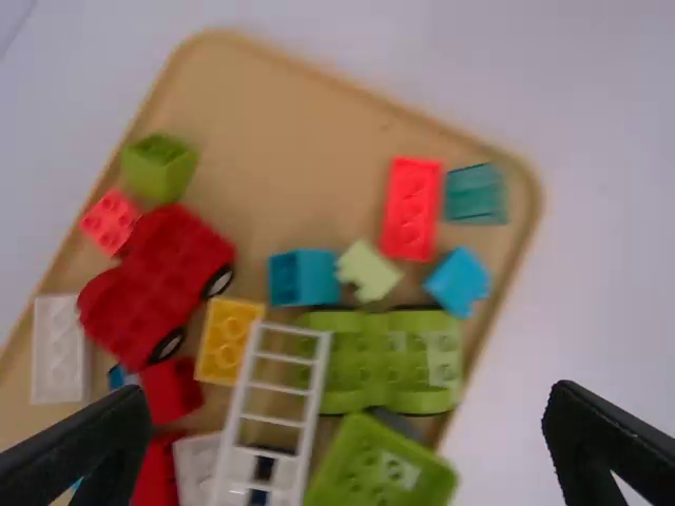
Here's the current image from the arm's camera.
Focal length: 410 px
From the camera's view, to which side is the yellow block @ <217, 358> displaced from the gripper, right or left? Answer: left
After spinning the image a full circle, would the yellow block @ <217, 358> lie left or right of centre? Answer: left
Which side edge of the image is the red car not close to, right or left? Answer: right
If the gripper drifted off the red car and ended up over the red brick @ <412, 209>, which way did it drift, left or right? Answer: right
